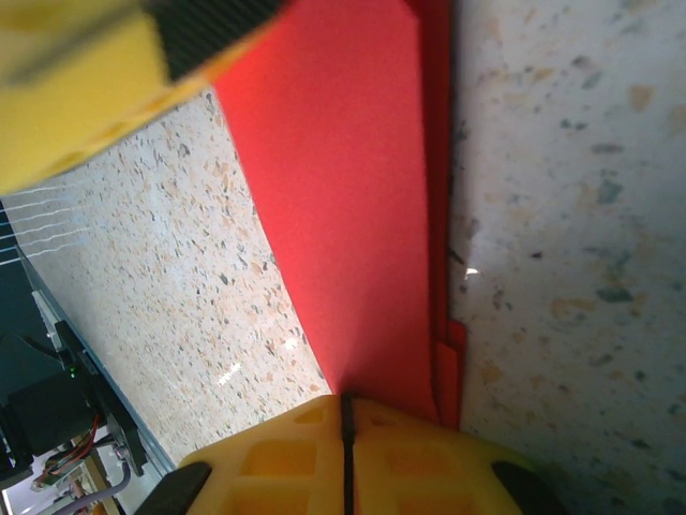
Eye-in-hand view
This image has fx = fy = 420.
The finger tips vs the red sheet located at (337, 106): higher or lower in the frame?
lower
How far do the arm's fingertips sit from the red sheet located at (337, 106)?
65 millimeters
